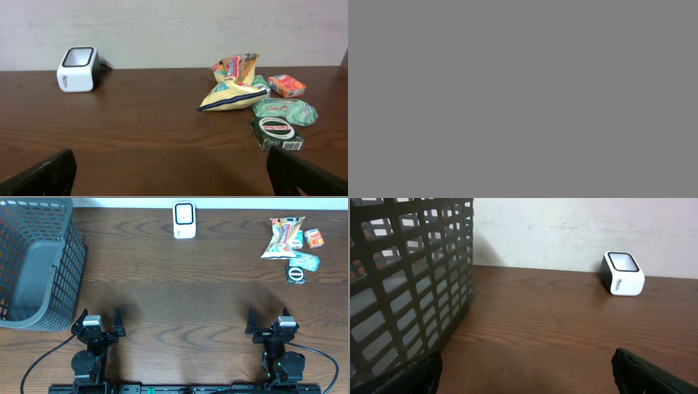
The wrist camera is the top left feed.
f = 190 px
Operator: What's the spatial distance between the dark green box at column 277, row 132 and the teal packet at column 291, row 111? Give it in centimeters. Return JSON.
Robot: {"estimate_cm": 8.7}
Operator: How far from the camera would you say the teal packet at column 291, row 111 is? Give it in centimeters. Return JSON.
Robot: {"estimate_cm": 37.4}
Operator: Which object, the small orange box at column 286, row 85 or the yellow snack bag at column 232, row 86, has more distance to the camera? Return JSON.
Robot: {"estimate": "small orange box"}
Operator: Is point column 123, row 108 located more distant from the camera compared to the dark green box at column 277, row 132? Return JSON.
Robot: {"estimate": true}
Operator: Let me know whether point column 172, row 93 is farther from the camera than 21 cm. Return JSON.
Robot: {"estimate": true}
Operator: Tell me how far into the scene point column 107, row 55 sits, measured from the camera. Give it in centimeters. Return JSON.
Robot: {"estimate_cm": 59.0}
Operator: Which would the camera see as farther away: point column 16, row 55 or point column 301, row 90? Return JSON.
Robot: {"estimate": "point column 16, row 55"}
